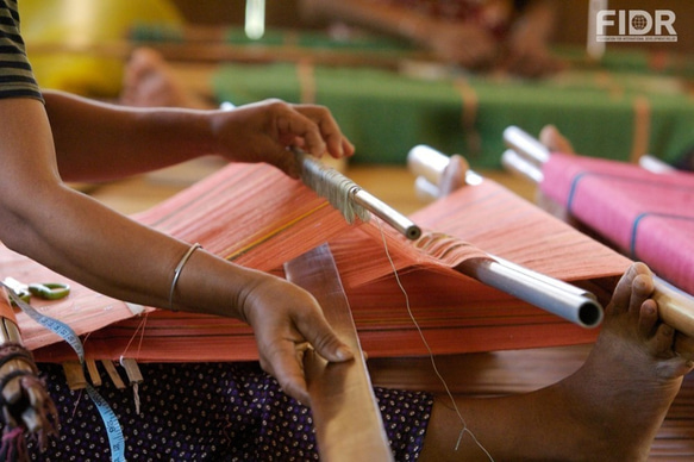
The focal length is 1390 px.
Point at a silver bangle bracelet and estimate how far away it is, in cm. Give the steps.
Position in the image: (179, 273)
Edges: (169, 307), (195, 243)
Apparent size = sqrt((195 - 169)^2 + (307 - 243)^2) = 69 px
Actual size: about 6.3 cm
Distance from the camera = focal length * actual size / apparent size = 1390 * 6.3 / 69 = 126.9 cm
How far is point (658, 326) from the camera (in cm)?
131.4
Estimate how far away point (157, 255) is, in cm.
127.3
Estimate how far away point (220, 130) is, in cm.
168.9
